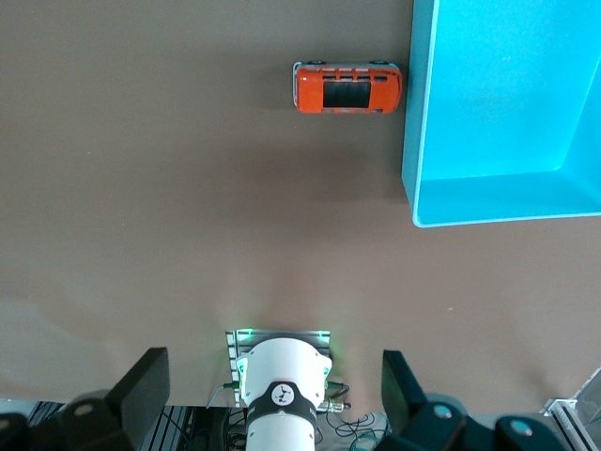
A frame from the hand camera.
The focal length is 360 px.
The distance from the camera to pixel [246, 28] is 16 inches.
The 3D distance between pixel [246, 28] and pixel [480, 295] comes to 22 inches.
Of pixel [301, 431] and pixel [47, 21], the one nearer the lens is pixel [47, 21].
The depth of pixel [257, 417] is 23 inches.
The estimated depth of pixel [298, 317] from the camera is 26 inches.
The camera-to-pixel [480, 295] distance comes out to 25 inches.
